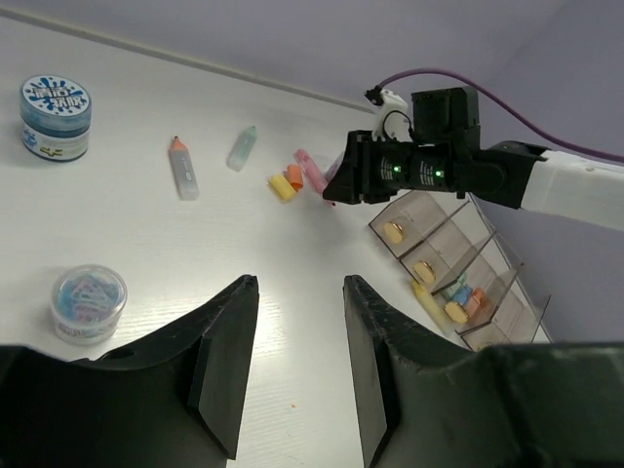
- What is the distance between the camera and the spot at [287, 386]?
(A) 43.0 centimetres
(B) 71.0 centimetres
- A
- what depth is the spot at [402, 175] at
(A) 28.1 centimetres
(B) 9.7 centimetres
(C) 16.5 centimetres
(D) 47.9 centimetres
- D
- From where the camera sits, does the spot at [478, 267] lie nearer than the spot at [227, 448]?
(A) Yes
(B) No
- B
- Quick one: the spot at [539, 331] nearer the lens than the spot at [312, 322]?
(A) No
(B) Yes
- A
- Depth to the spot at [508, 308], please.
(A) 18.9 centimetres
(B) 36.6 centimetres
(C) 136.8 centimetres
(D) 70.7 centimetres
- D
